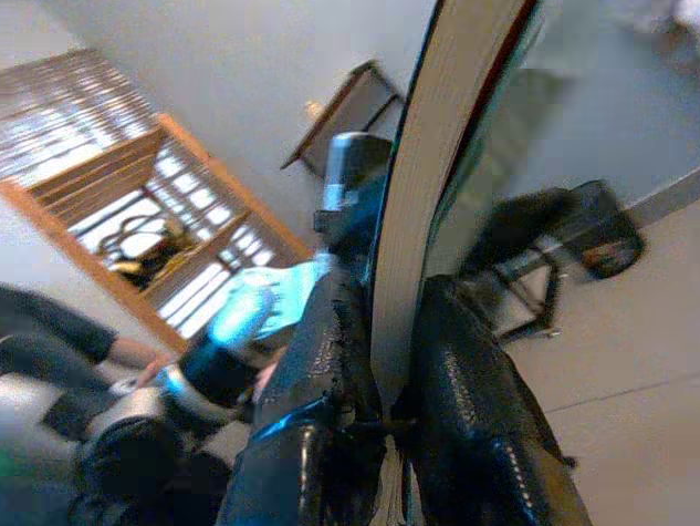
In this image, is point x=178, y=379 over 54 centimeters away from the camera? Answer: no
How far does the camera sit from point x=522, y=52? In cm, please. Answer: Roughly 6.0 centimeters.
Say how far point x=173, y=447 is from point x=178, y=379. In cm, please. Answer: Around 4.9 centimeters, point to point.
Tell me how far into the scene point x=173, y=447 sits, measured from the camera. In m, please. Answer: Its depth is about 0.327 meters.
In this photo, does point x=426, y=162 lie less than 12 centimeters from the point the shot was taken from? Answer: yes
